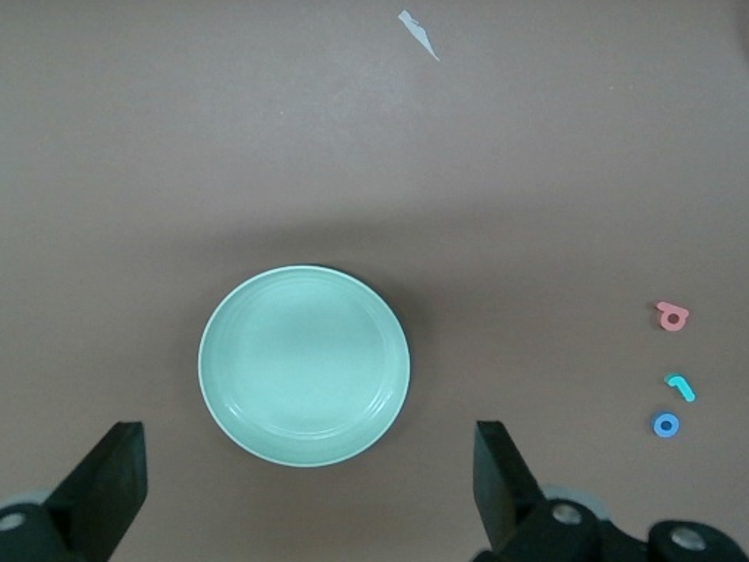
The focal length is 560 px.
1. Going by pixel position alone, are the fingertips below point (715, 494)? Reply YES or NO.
NO
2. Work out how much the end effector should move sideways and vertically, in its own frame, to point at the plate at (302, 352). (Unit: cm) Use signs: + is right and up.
(-3.3, -9.6)
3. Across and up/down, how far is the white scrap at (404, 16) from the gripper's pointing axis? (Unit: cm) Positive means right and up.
(6.2, 21.9)
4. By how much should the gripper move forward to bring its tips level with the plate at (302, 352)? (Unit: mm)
370
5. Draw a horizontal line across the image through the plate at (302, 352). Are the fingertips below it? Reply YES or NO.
YES
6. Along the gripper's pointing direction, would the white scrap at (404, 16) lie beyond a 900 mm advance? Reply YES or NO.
NO
